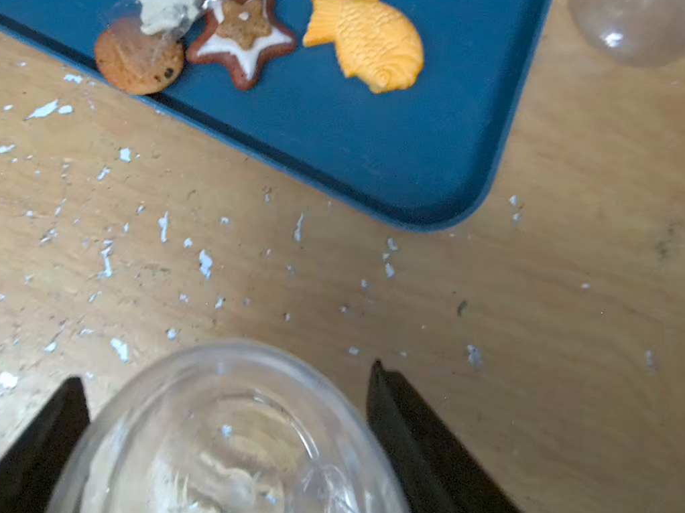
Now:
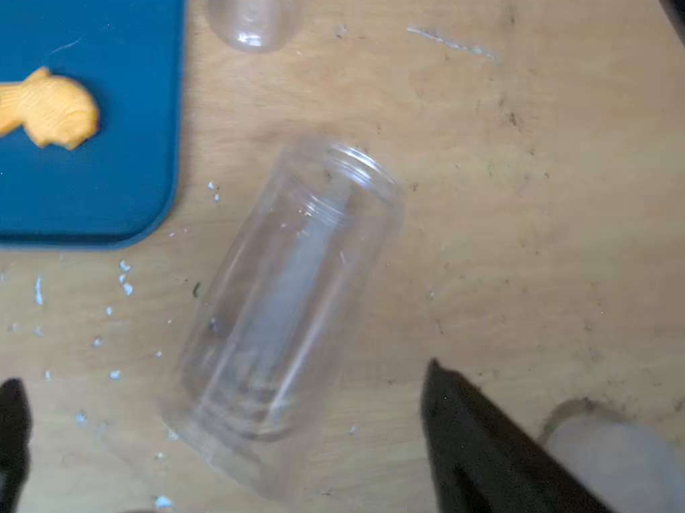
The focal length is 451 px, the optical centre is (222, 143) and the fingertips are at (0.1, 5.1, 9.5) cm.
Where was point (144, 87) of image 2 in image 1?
[472, 52]
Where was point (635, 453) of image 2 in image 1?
out of view
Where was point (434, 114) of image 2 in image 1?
out of view
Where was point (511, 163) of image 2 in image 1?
out of view
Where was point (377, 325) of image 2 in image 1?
[664, 460]
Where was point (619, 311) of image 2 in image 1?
out of view
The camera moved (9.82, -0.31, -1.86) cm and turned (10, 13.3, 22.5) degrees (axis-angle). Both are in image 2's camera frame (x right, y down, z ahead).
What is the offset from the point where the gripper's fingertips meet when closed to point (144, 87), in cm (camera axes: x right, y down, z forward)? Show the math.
In image 1: (472, 52)
Lens distortion: small
Without the rotation = (472, 52) rotated by (-10, -13.3, -22.5) degrees = (313, 75)
Shift in x = 313 − 144 = 169 px
Pixels from centre = 313 − 222 = 91 px
Depth = (focal length × move right − pixels from centre × move ahead) / shift = (451 × 9.82 − 91 × (-1.86)) / 169 = (4428.82 − (-169.26)) / 169 = 4598.08 / 169 = 27.2 cm
Right of the camera ≈ -4.7 cm
Down from the camera ≈ -3.1 cm
From the fingertips = (right, down, depth) − fingertips = (-4.7, -3.1, 27.2) − (0.1, 5.1, 9.5) = (-4.8, -8.2, 17.7) cm
Between the fingers? no
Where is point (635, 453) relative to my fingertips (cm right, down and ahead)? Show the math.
In image 1: out of view, so can't triangulate
Depth ≈ 21.5 cm
Right of the camera ≈ 19.7 cm
Down from the camera ≈ 13.9 cm
From the fingertips = (right, down, depth) − fingertips = (19.7, 13.9, 21.5) − (0.1, 5.1, 9.5) = (19.6, 8.8, 12.0) cm
Between the fingers? no
